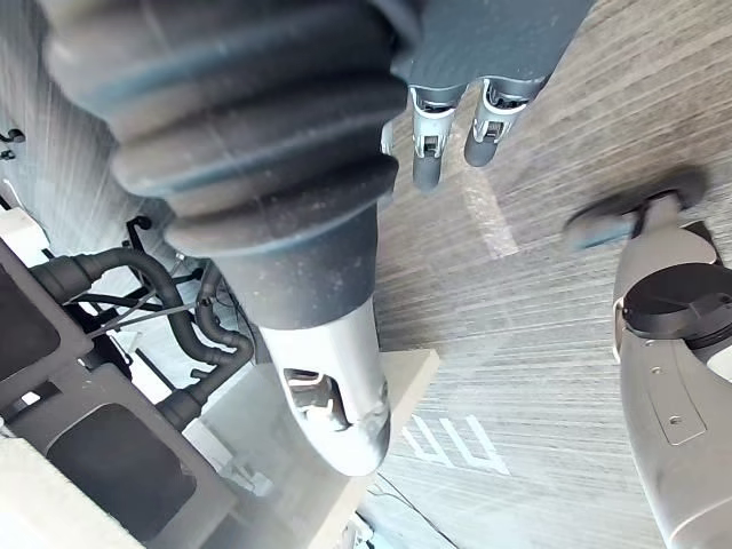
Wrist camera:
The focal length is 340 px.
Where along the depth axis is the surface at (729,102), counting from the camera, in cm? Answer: Approx. 45.4 cm
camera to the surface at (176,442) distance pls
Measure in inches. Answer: Approx. 26.6 in
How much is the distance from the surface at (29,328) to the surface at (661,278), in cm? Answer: Approx. 86.2 cm
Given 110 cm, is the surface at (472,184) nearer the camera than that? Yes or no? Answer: Yes
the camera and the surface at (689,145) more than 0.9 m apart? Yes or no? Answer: No
